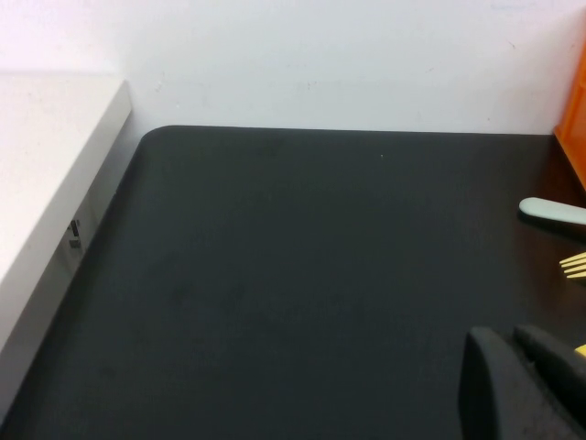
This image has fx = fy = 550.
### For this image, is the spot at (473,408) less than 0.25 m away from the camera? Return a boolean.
true

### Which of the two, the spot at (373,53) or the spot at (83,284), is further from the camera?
the spot at (373,53)

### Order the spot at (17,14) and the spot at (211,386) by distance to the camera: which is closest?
the spot at (211,386)

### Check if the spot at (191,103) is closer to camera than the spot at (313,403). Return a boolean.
false

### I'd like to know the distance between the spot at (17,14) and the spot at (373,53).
0.324 m

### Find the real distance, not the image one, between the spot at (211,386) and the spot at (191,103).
0.313 m

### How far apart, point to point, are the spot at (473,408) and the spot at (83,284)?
0.328 m

